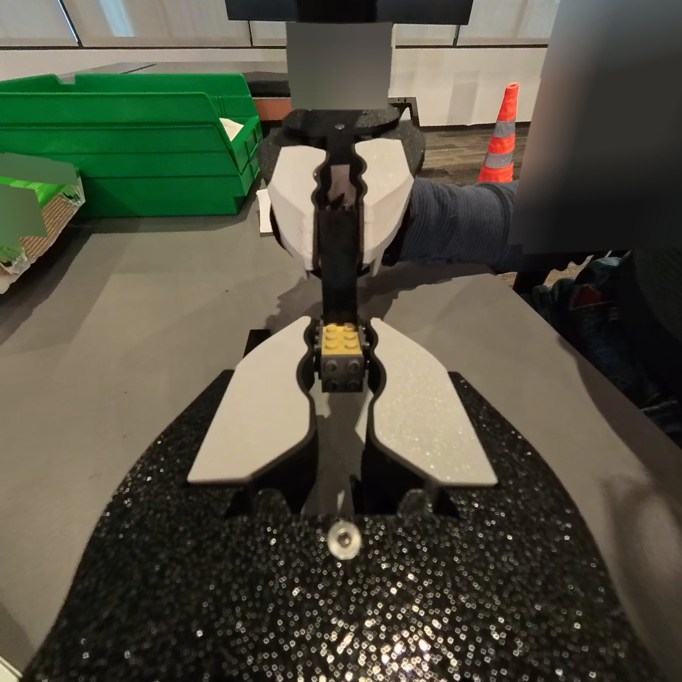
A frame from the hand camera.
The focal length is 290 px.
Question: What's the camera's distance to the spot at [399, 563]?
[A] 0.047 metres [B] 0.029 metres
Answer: A

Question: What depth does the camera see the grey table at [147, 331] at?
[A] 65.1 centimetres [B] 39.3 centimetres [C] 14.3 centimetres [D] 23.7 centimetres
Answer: D

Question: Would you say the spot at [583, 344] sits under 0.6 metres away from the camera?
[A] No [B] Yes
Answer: B

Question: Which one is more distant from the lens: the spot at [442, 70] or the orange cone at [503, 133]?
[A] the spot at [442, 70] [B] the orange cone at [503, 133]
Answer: A

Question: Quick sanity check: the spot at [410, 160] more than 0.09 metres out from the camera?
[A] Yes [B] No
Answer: A

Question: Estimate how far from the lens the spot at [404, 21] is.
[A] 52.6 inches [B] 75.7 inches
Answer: B

